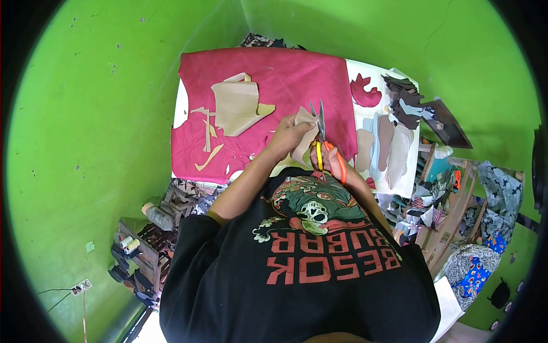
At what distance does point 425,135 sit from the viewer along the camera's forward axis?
1.34 meters

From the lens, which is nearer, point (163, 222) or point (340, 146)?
point (340, 146)

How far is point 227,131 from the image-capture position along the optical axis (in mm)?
683

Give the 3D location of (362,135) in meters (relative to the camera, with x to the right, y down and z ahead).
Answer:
(0.357, -0.145, 0.679)

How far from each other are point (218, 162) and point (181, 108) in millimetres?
302

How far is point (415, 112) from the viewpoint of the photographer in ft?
1.96

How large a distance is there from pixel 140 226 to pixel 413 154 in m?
2.04

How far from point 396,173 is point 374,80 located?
1.453 ft

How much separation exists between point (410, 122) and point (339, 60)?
43.1 centimetres

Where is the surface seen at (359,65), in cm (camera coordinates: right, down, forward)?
(37.2, -47.7, 64.0)

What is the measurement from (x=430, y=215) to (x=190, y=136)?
4.630 ft

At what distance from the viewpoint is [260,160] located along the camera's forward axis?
39.1cm

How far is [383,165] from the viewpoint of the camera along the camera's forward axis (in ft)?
2.27

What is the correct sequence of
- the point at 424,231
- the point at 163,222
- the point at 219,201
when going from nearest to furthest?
the point at 219,201 < the point at 424,231 < the point at 163,222

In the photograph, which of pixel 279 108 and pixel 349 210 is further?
pixel 279 108

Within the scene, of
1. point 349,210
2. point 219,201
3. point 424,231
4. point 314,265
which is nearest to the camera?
point 314,265

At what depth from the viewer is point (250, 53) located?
63.4 cm

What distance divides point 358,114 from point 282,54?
1.370ft

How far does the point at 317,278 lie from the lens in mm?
162

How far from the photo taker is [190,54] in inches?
24.75

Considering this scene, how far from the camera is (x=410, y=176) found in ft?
2.24

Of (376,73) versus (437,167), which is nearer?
(376,73)

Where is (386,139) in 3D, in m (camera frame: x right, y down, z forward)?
(0.485, -0.136, 0.674)
